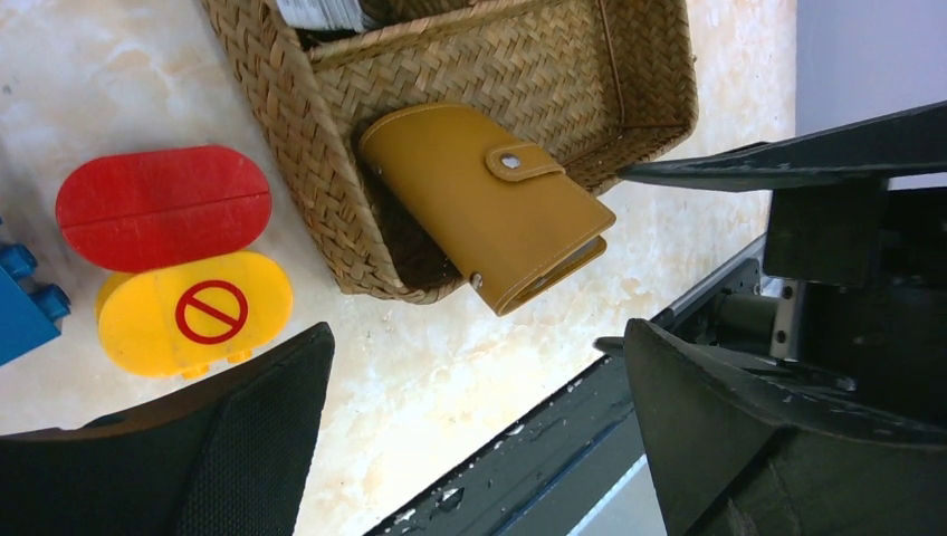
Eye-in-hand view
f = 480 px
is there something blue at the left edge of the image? Yes, there's a blue toy brick at the left edge.
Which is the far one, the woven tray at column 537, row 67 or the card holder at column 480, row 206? The woven tray.
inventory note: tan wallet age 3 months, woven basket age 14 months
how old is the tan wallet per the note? 3 months
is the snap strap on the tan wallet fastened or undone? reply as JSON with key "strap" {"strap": "fastened"}
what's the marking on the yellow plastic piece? Red circle with a diagonal slash
